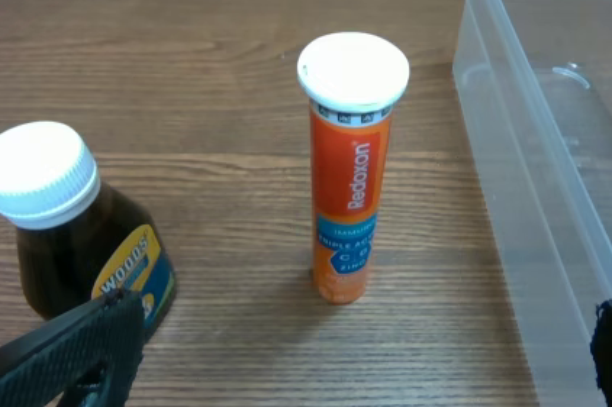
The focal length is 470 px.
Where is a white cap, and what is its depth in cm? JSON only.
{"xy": [35, 168], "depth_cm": 13.8}
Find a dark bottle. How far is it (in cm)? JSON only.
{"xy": [90, 244], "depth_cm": 16.0}
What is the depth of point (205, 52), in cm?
36.6
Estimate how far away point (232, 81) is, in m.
0.34
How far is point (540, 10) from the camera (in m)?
0.33
